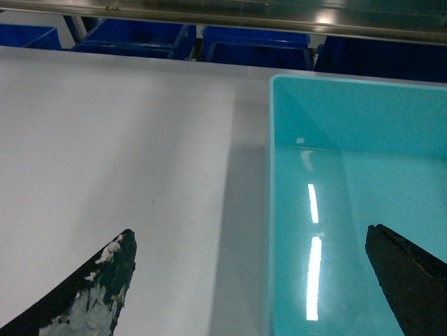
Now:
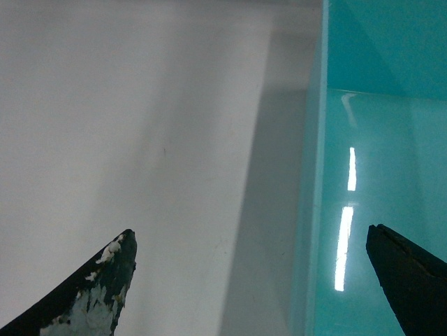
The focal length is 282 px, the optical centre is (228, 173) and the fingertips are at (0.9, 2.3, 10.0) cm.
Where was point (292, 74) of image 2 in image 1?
[253, 134]
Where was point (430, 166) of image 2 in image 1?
[359, 204]
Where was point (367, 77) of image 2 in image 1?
[307, 137]
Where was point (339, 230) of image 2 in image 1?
[309, 257]
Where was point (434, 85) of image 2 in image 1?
[355, 142]
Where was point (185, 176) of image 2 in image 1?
[171, 221]
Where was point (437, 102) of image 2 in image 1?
[361, 154]
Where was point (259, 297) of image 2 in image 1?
[238, 318]
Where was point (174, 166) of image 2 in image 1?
[161, 214]
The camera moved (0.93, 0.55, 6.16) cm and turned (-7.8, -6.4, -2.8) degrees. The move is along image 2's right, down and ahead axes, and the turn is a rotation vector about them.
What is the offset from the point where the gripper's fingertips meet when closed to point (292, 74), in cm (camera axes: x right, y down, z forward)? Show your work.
In image 1: (253, 134)
Lens distortion: small
With the camera's turn undone = (253, 134) rotated by (7.8, 6.4, 2.8) degrees = (289, 95)
Parallax in y = 95 − 74 = 21 px
Pixels from centre = 95 − 173 = -78 px
Depth = (focal length × move down − pixels from centre × move ahead) / parallax = (282 × 0.55 − (-78) × 6.16) / 21 = (155.1 − (-480.48)) / 21 = 635.58 / 21 = 30.3 cm
Right of the camera = (x − centre x) × depth / focal length = (292 − 228) × 30.3 / 282 = 6.9 cm
Down from the camera = (y − centre y) × depth / focal length = (74 − 173) × 30.3 / 282 = -10.6 cm
From the fingertips = (right, down, depth) − fingertips = (6.9, -10.6, 30.3) − (0.9, 2.3, 10.0) = (6.0, -12.9, 20.3) cm
Between the fingers? no
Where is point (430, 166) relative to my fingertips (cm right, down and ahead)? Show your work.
In image 1: (359, 204)
Lens distortion: small
With the camera's turn undone = (359, 204) rotated by (7.8, 6.4, 2.8) degrees = (398, 174)
Parallax in x = 398 − 430 = -32 px
Pixels from centre = 398 − 228 = 170 px
Depth = (focal length × move right − pixels from centre × move ahead) / parallax = (282 × 0.93 − 170 × 6.16) / (-32) = (262.26 − 1047.2) / (-32) = -784.94 / (-32) = 24.5 cm
Right of the camera ≈ 17.7 cm
Down from the camera ≈ -0.6 cm
From the fingertips = (right, down, depth) − fingertips = (17.7, -0.6, 24.5) − (0.9, 2.3, 10.0) = (16.8, -2.9, 14.5) cm
Between the fingers? no
